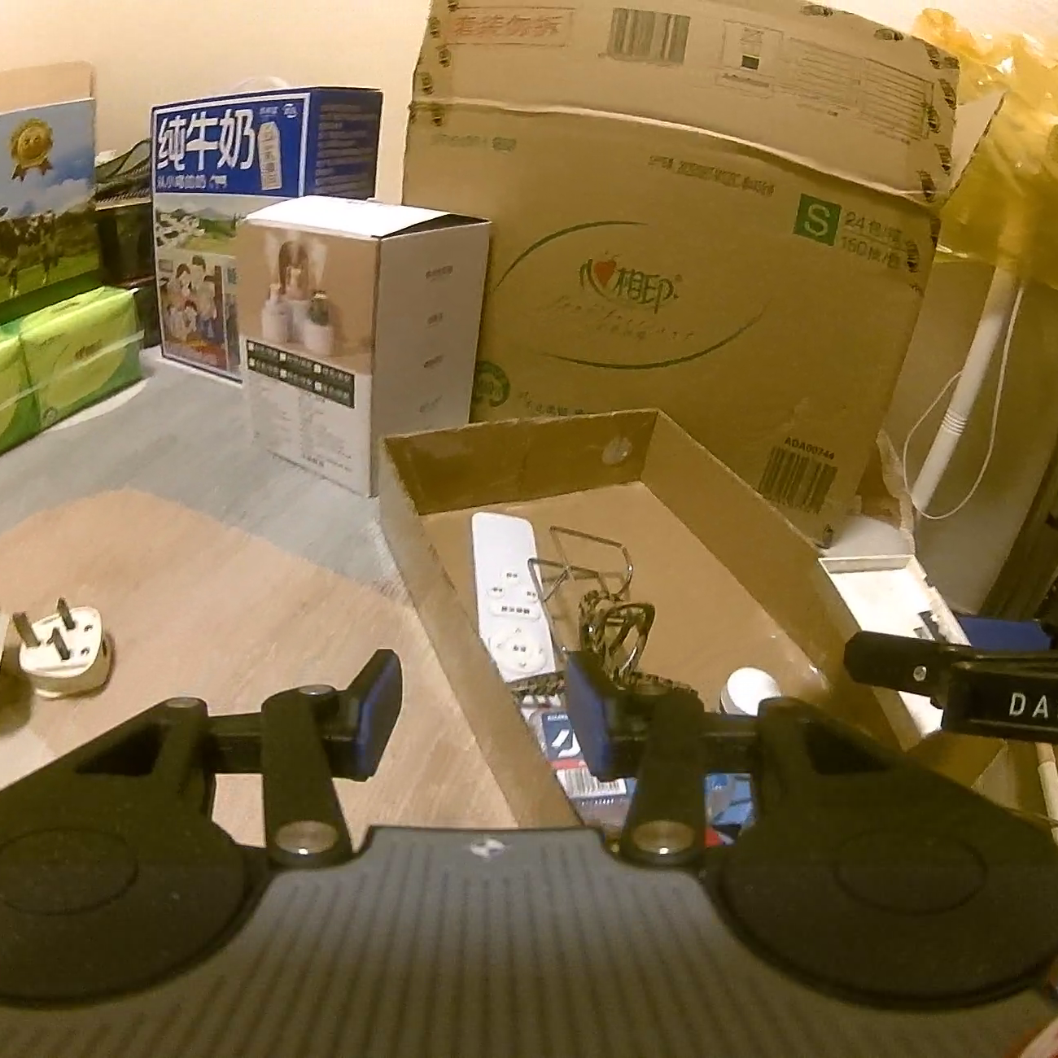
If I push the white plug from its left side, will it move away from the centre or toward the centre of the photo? Toward the centre
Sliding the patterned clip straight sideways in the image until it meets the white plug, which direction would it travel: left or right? Left
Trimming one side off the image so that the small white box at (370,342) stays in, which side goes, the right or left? Right
